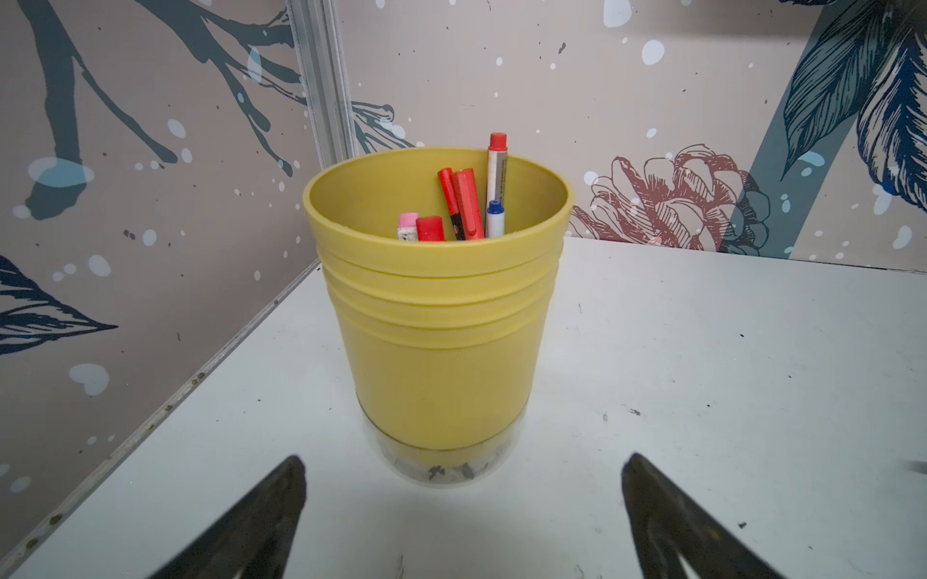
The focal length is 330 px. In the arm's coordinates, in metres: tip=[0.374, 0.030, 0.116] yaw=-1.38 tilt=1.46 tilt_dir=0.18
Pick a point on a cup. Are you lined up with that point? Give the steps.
Cup: at (441, 351)
Spot straight below the gripper: below the image
Offset right in the image ≈ -0.007 m
Offset up in the image ≈ 0.042 m
Image right, in the arm's axes = (cos(yaw), sin(yaw)) = (cos(-1.38), sin(-1.38)) = (0.190, -0.982)
Image up, in the arm's axes = (-sin(yaw), cos(yaw)) = (0.982, 0.190)
Move = offset right × image right + offset up × image up = -0.007 × (0.190, -0.982) + 0.042 × (0.982, 0.190) = (0.040, 0.015) m
New position = tip + move = (0.374, 0.030) + (0.040, 0.015) = (0.414, 0.045) m
Distance to move = √(0.040² + 0.015²) = 0.043 m
Lined up (within 0.02 m)? 0.043 ≥ 0.02, so no
